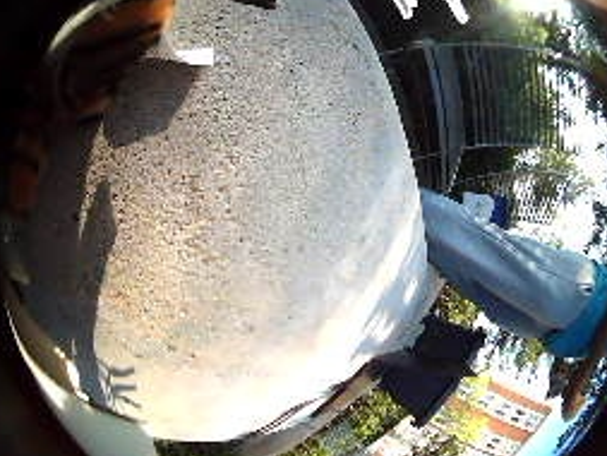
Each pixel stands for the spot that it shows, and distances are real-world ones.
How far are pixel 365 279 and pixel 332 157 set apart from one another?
0.513 ft

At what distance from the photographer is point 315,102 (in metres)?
0.104

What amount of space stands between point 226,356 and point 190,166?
0.484 ft

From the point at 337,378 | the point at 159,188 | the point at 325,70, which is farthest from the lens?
the point at 337,378

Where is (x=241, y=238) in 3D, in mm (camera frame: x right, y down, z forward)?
(-38, 7, 108)

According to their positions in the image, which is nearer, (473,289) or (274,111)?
(274,111)

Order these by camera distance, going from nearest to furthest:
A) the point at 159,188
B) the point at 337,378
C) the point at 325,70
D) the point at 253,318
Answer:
the point at 159,188, the point at 325,70, the point at 253,318, the point at 337,378

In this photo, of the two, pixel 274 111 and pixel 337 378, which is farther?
pixel 337 378

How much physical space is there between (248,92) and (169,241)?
9.0cm

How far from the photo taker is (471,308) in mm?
2721

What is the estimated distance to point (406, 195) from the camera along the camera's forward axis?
0.214 m

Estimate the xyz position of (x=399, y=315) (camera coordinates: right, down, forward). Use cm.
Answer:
(23.0, 22.0, 38.1)

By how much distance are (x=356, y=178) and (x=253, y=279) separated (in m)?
0.115

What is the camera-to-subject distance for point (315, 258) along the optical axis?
0.150 metres

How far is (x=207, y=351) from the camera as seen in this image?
0.385 ft

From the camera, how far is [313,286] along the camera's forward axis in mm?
160

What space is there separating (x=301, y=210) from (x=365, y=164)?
0.077 meters

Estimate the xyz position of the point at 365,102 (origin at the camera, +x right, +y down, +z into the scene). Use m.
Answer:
(0.051, -0.108, 0.127)

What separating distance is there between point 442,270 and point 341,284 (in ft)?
1.651

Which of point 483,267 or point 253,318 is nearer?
point 253,318

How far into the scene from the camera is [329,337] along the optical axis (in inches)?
8.31

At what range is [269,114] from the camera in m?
0.092

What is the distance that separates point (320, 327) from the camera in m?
0.190
